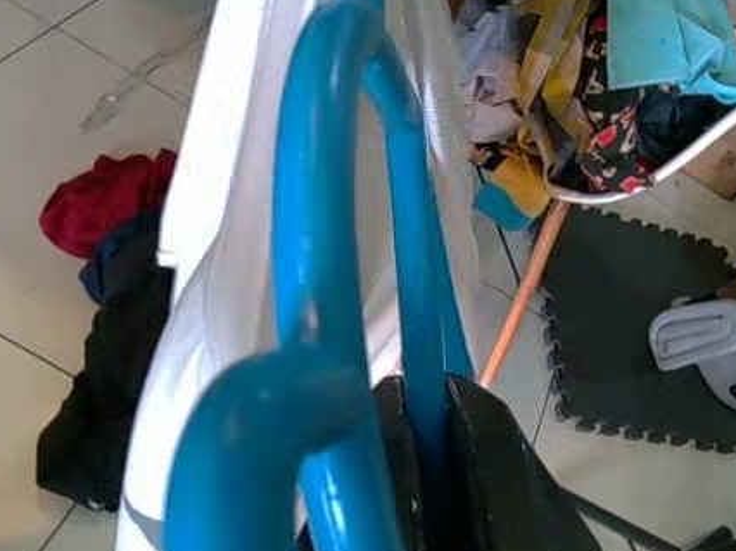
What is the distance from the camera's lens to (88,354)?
3.101ft

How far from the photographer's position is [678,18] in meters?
0.81

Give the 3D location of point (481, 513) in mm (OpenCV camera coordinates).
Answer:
(11, 24, 68)

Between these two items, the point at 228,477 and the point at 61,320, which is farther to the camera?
the point at 61,320

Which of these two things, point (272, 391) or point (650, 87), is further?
point (650, 87)

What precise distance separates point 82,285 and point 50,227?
0.10m

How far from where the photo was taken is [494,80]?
2.756ft

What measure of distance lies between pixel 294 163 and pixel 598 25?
84.2cm

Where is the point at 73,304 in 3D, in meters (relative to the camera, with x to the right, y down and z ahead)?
(-0.419, 0.042, 1.009)

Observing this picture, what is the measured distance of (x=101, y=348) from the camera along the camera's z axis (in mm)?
934

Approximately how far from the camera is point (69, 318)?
997mm

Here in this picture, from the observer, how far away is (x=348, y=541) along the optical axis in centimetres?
6.2

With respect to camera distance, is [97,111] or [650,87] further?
[97,111]

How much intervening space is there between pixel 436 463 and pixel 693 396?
1.35 metres

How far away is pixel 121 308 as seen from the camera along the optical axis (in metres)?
0.94

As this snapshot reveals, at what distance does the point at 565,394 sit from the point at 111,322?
2.405 feet

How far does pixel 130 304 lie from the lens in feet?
3.09
